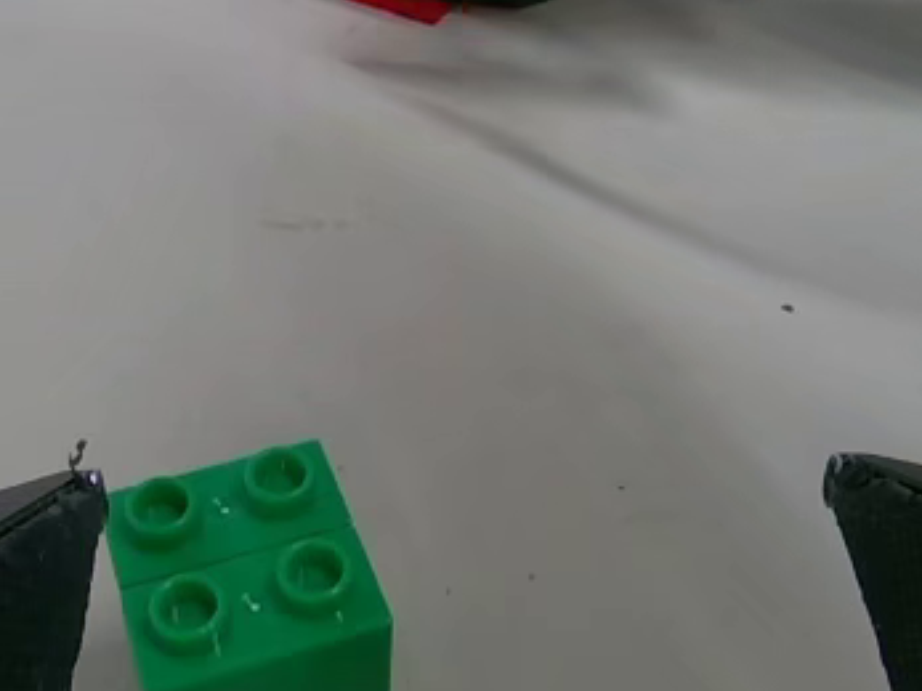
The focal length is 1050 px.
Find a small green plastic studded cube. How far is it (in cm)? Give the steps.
Position in the image: (251, 617)
Opposite edges: (134, 658), (375, 582)
Span in pixels = sqrt((375 - 134)^2 + (658 - 582)^2) = 253 px
True span: about 3.1 cm
Distance = focal length * true span / span in pixels = 1050 * 3.1 / 253 = 12.9 cm
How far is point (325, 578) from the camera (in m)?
0.14
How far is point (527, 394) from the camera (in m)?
0.21
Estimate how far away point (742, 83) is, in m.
0.28
